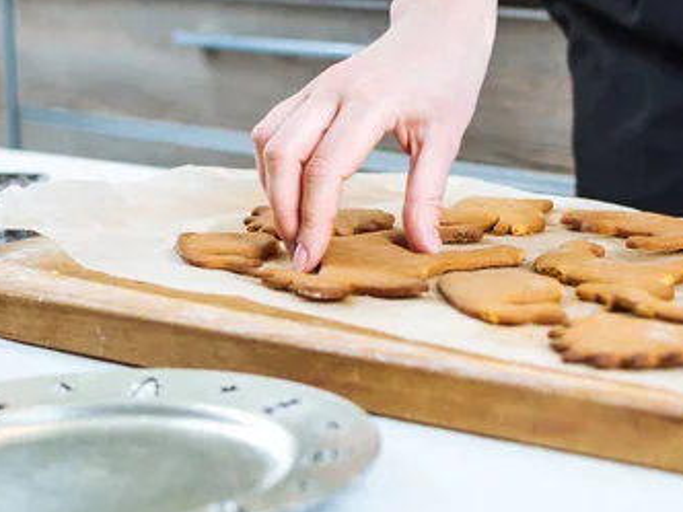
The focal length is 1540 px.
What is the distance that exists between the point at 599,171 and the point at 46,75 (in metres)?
1.45

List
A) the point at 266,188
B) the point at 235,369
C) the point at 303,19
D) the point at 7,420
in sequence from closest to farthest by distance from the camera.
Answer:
the point at 7,420
the point at 235,369
the point at 266,188
the point at 303,19

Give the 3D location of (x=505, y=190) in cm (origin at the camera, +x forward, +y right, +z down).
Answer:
(113, 12, -5)

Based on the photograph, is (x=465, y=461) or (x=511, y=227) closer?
(x=465, y=461)

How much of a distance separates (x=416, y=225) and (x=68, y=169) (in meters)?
0.47

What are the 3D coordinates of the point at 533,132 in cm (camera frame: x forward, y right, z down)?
(202, 25, -16)

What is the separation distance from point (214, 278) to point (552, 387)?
270mm

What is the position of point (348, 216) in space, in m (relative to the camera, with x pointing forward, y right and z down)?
(1.03, 0.00, -0.03)

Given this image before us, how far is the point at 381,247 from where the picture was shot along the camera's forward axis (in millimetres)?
932

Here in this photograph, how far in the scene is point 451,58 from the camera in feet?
3.37

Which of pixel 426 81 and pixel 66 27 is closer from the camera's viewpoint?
pixel 426 81

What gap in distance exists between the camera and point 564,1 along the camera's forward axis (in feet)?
4.34

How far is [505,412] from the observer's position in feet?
2.26

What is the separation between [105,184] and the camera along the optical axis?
1.09 metres

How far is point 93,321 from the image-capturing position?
32.3 inches

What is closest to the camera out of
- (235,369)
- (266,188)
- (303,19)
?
(235,369)

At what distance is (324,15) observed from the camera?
7.15 ft

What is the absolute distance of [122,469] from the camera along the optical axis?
0.60 m

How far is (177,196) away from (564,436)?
493 millimetres

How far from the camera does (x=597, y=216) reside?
3.33 feet

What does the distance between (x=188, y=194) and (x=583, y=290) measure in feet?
1.26

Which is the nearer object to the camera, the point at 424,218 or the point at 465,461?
the point at 465,461

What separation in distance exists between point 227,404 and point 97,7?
6.24ft
